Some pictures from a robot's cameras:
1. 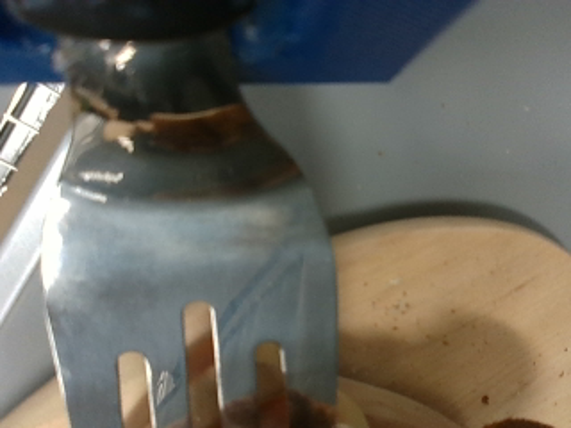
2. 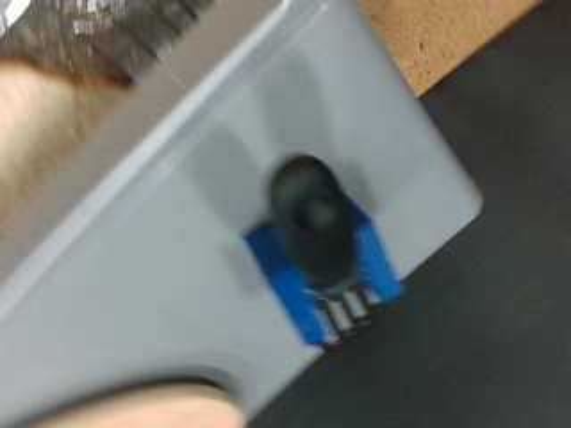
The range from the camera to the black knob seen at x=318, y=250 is 17.5 cm.
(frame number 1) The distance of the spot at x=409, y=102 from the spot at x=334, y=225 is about 3.7 cm.
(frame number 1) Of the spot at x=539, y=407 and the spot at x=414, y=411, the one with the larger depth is the spot at x=539, y=407.
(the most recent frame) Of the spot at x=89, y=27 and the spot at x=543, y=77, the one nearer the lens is the spot at x=89, y=27.
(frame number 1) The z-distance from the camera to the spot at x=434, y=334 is 13.9 cm.
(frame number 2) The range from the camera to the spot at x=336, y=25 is 20.0 cm.
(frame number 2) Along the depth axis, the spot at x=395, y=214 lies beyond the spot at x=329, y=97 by 6.6 cm.
